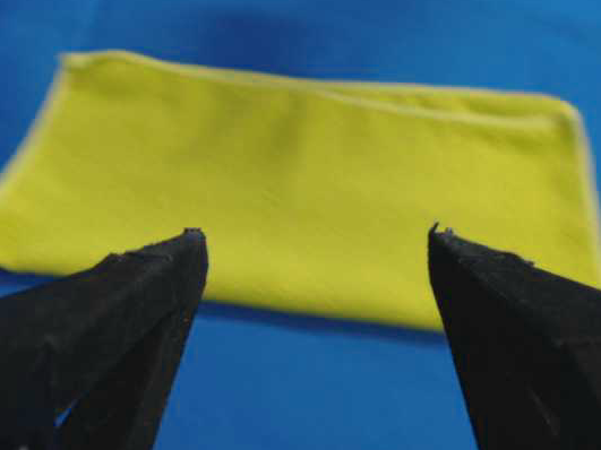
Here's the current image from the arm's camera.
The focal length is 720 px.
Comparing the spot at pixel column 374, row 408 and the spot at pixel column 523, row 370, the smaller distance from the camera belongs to the spot at pixel column 523, row 370.
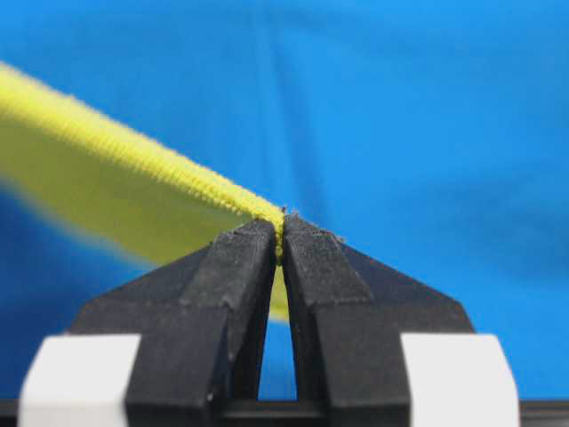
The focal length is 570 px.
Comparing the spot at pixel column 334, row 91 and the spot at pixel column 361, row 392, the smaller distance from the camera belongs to the spot at pixel column 361, row 392.
